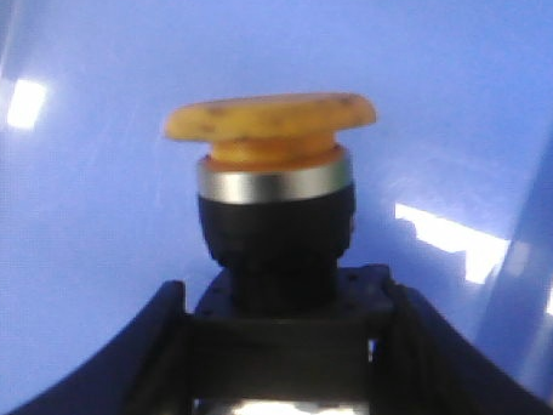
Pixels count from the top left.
What's the z-distance of the spot at pixel 536,285 from the camera (cm)? Answer in a sentence. The range from the camera to the spot at pixel 536,285 is 19.4 cm.
How far does the camera sit from the spot at pixel 519,253 (cm)? Answer in a sentence. The camera sees the spot at pixel 519,253 at a depth of 21.0 cm.
How far is the spot at pixel 216,335 from me, looking through this camera (cm)? Answer in a sentence. The distance from the camera to the spot at pixel 216,335 comes out to 10.9 cm.
The spot at pixel 354,386 is how far from the camera (cm)? Answer in a sentence. From the lens, the spot at pixel 354,386 is about 10.5 cm away.
What's the camera depth reading for the spot at pixel 251,407 (cm)? Answer in a sentence. The spot at pixel 251,407 is at a depth of 11.0 cm.
What depth would a depth sensor at the camera report for the spot at pixel 517,203 (cm)? Answer in a sentence. The z-distance from the camera to the spot at pixel 517,203 is 21.8 cm.
Camera-to-spot at pixel 178,297 range (cm)? Answer in a sentence. The photo places the spot at pixel 178,297 at a depth of 11.6 cm.
Straight-line distance, the spot at pixel 216,335 to the spot at pixel 536,285 (cm)? Answer in a sentence. The distance from the spot at pixel 216,335 to the spot at pixel 536,285 is 12.8 cm.
